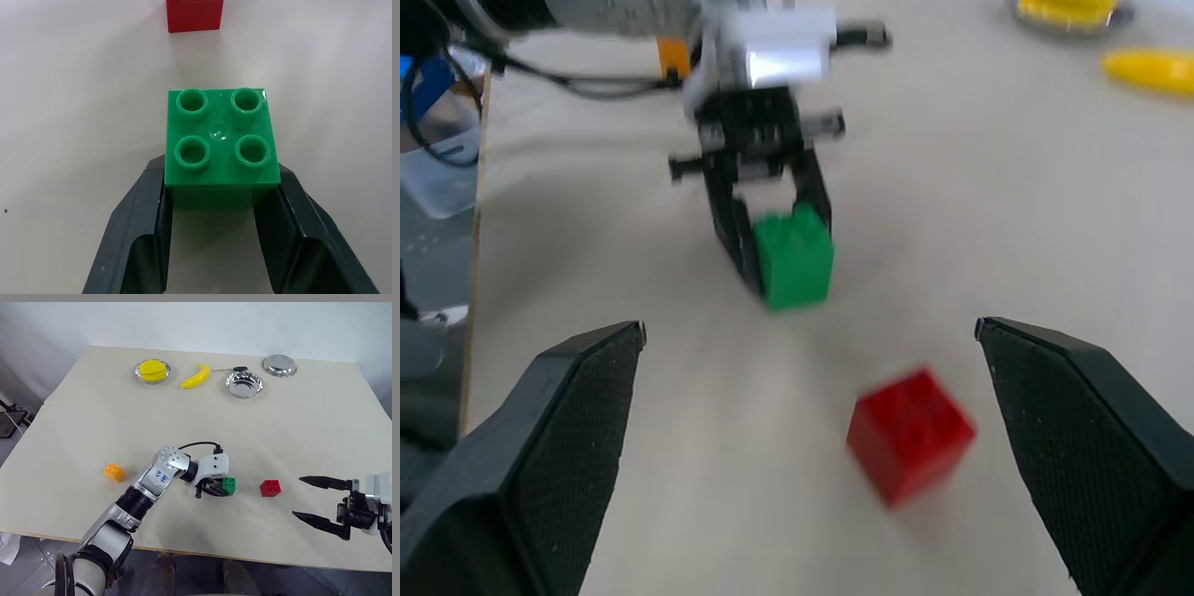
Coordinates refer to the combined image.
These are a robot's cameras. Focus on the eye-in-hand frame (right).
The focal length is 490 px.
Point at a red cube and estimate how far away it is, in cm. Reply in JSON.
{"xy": [909, 432], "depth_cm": 16.6}
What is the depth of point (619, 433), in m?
0.09
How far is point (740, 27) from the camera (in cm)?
18.8
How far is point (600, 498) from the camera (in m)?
0.07
